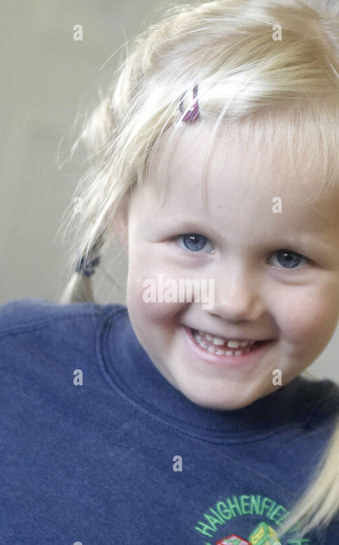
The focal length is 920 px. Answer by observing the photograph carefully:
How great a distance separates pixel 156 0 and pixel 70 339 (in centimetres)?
145

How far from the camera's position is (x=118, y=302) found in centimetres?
74

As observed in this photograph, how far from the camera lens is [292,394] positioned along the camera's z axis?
652 millimetres

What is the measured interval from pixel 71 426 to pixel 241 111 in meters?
0.25

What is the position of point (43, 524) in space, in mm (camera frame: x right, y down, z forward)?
(-85, 170, 611)

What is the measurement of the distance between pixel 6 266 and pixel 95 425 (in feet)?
4.26

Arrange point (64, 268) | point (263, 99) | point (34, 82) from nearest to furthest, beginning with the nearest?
point (263, 99) < point (64, 268) < point (34, 82)

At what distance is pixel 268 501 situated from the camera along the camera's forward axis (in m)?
0.62

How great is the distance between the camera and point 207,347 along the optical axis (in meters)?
0.58

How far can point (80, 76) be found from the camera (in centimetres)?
195

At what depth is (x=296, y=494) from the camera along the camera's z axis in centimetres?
62

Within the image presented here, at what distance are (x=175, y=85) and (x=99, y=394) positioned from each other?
22 cm

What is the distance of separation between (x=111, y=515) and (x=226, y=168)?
0.24 metres

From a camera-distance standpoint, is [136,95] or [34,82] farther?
[34,82]

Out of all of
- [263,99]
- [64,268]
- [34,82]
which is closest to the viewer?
[263,99]

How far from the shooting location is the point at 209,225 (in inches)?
21.4

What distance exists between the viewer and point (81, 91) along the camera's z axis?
194cm

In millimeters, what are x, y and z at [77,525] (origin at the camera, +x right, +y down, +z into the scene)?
(-62, 170, 607)

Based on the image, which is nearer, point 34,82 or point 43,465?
point 43,465

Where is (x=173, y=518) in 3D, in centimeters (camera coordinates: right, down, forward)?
(0, 16, 61)

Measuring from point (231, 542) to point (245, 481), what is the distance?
0.14ft

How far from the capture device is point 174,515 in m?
0.61

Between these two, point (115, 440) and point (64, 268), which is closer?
point (115, 440)
